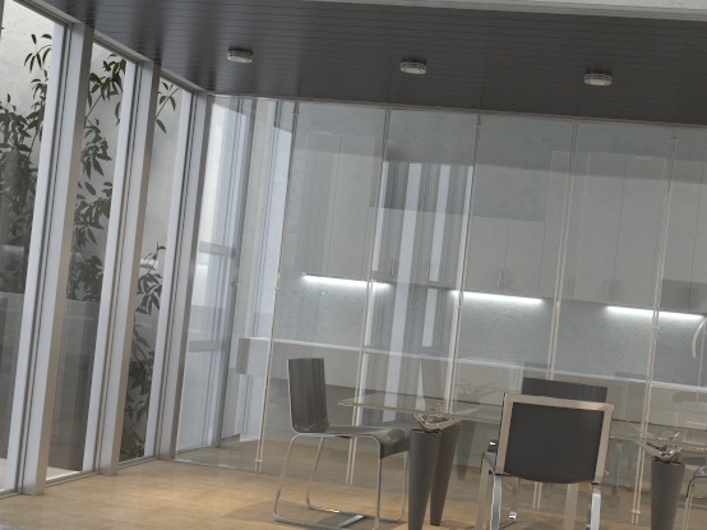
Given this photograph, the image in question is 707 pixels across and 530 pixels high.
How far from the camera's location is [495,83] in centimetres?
688

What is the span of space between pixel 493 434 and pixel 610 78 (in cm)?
266

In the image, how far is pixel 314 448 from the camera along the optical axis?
8038 mm

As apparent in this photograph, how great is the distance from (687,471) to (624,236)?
162 centimetres

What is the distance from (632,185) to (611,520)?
7.41 ft

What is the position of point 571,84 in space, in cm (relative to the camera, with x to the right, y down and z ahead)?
(129, -106, 666)

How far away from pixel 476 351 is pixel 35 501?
3042 mm

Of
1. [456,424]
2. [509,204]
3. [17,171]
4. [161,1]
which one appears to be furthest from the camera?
[509,204]

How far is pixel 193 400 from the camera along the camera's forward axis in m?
8.31

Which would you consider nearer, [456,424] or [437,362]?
[456,424]

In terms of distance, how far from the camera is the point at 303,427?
21.7 ft

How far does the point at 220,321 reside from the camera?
8.28 meters

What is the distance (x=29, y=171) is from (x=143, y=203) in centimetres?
120

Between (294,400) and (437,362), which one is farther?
(437,362)

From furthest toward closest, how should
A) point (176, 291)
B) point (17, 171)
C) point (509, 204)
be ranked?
point (176, 291) > point (509, 204) > point (17, 171)

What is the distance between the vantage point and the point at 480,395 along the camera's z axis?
25.4 feet

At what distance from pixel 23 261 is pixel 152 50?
1585 millimetres

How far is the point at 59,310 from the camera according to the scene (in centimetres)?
662

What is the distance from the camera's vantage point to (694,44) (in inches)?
213

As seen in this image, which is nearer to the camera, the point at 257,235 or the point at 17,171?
the point at 17,171

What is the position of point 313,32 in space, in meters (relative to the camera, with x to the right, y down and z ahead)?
(-0.21, -1.24, 6.13)

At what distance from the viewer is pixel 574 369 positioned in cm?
761

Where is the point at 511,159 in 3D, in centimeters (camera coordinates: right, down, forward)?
(109, -73, 779)
